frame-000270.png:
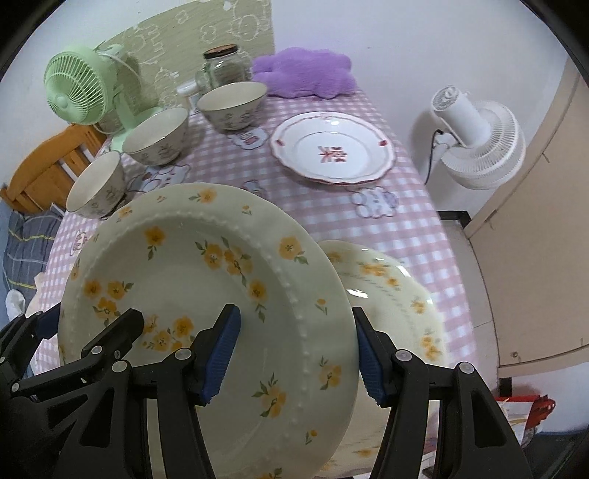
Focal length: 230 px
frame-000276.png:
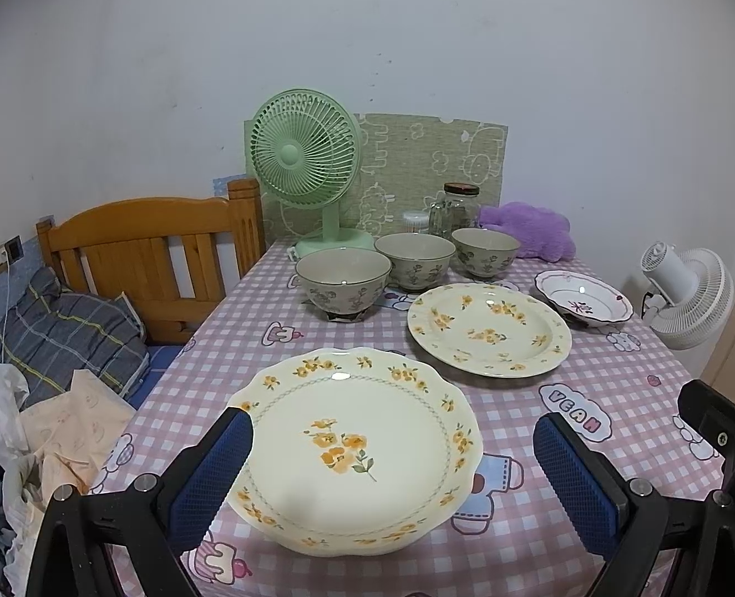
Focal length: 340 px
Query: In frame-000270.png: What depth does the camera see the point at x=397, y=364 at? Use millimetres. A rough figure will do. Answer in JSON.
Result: {"answer_mm": 71}
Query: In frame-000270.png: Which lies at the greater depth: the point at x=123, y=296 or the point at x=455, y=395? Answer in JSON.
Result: {"answer": "point at x=123, y=296"}
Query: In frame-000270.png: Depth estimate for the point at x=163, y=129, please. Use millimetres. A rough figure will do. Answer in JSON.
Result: {"answer_mm": 317}
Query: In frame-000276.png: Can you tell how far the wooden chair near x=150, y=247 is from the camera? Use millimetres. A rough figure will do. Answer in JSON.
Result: {"answer_mm": 817}
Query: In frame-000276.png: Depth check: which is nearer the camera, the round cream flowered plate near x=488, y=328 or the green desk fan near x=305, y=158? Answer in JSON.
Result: {"answer": "round cream flowered plate"}
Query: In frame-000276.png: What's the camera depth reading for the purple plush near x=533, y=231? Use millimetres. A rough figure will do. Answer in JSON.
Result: {"answer_mm": 652}
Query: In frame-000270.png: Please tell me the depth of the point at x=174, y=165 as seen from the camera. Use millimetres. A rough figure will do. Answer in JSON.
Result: {"answer_mm": 329}
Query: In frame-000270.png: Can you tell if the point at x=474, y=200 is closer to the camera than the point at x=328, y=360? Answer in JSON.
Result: {"answer": false}
